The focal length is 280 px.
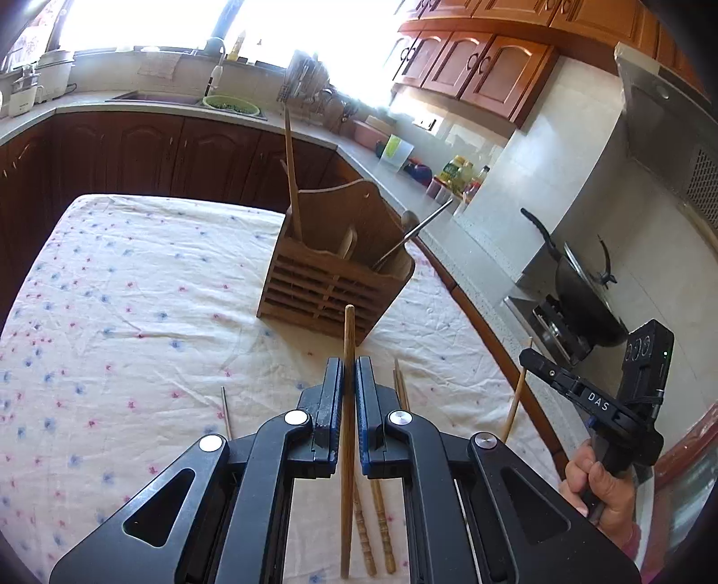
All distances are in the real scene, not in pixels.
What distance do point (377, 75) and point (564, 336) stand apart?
1.806 metres

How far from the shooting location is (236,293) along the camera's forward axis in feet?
1.114

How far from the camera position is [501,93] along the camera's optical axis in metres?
0.717

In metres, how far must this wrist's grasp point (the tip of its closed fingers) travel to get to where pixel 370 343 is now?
0.257

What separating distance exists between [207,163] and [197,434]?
3.906ft

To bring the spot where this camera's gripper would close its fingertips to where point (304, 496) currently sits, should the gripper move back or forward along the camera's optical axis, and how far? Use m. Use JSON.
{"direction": "forward", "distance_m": 0.065}

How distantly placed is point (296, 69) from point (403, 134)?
835 mm

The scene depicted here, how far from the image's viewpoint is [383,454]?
0.063 m

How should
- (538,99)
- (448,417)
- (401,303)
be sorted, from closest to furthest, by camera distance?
(448,417), (401,303), (538,99)

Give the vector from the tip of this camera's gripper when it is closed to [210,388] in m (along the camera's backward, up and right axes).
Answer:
(-0.104, -0.055, -0.130)

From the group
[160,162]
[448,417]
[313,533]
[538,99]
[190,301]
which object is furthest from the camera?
[160,162]

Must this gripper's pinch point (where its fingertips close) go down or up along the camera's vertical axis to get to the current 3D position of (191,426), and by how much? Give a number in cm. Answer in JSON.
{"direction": "down", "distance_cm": 8.2}

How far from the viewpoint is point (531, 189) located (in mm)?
716

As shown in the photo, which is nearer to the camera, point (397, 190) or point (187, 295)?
point (187, 295)

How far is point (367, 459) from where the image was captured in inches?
2.44

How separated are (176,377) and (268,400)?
9.6 cm

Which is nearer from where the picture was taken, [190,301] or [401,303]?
[190,301]

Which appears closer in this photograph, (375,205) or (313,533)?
(313,533)

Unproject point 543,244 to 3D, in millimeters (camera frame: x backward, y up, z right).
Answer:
(-689, 158, 613)

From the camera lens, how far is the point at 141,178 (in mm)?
921

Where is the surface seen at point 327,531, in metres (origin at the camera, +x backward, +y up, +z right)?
(-0.176, -0.206, -0.015)

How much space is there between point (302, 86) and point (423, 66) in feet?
2.164

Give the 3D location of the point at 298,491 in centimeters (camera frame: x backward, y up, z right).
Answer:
(-19.7, -17.3, -4.2)

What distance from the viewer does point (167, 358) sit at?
0.761 ft

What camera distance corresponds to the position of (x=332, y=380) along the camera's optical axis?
0.322 ft

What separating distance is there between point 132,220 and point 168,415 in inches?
12.83

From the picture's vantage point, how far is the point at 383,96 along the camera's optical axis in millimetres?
1641
